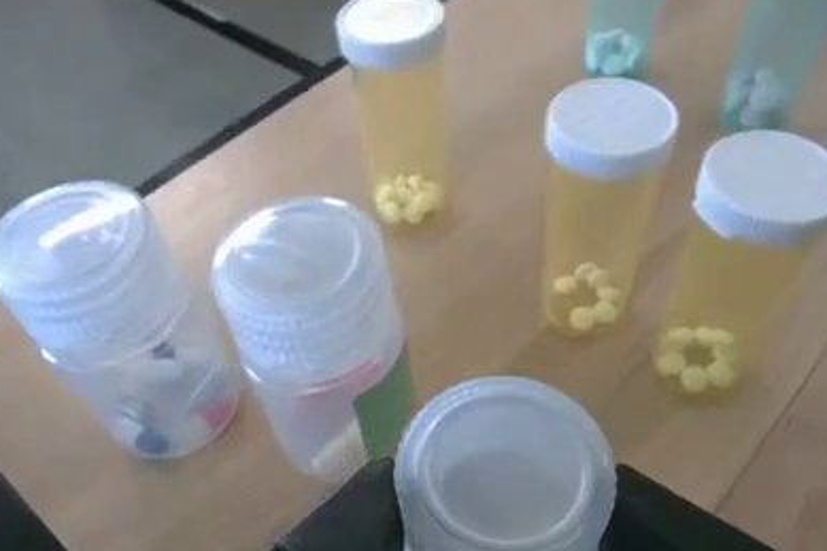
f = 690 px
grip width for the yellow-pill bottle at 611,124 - 2.4 centimetres
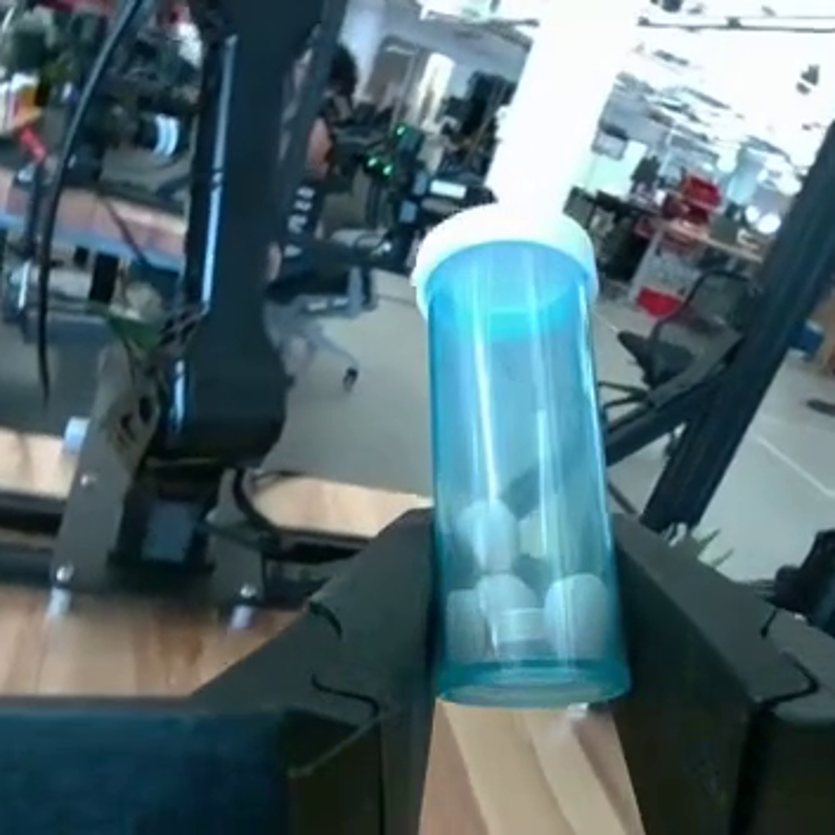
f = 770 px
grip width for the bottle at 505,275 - 2.2 centimetres
